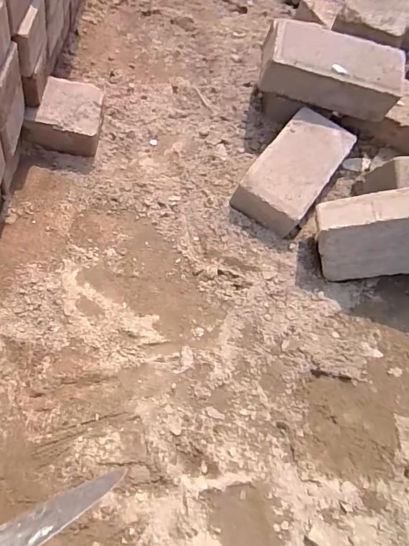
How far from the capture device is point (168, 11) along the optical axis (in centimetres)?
88.9

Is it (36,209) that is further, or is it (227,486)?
(36,209)

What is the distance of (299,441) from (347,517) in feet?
0.306

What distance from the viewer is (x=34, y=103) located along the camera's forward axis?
23.76 inches

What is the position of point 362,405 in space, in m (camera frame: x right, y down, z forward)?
(0.191, 0.176, 0.612)

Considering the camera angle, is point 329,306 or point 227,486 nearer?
point 227,486

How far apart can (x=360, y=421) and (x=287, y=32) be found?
600 millimetres

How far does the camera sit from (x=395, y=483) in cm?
56.6

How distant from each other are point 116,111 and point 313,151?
0.326 m

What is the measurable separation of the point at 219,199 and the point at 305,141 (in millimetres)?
158

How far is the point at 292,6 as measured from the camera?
981mm

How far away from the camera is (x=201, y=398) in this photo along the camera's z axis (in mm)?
555

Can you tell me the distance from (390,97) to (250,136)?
0.204 meters

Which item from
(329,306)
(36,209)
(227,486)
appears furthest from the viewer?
(329,306)

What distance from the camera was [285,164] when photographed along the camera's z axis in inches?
27.56

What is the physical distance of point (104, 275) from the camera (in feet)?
1.964

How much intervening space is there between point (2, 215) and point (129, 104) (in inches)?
12.23

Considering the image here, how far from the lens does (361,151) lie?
32.67 inches

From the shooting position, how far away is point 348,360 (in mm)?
636

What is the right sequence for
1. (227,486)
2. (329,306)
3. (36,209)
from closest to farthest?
(227,486) < (36,209) < (329,306)

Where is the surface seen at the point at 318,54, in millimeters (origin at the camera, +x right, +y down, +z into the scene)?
(155, -329, 723)

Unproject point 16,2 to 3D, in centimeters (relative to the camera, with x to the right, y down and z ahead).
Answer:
(-23.2, -32.5, 49.1)
